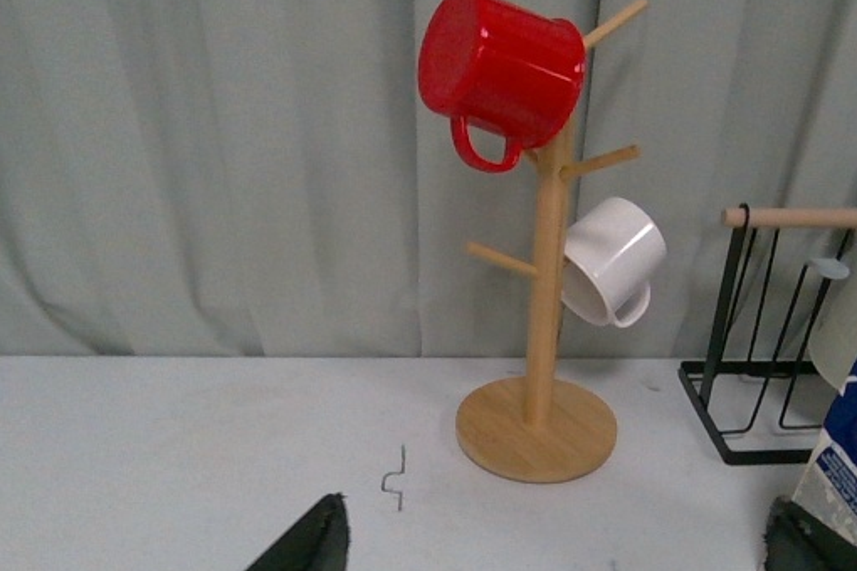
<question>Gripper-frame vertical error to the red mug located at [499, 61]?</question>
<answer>Up 3.0 cm</answer>
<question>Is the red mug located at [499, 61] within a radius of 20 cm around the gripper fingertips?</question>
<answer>Nope</answer>
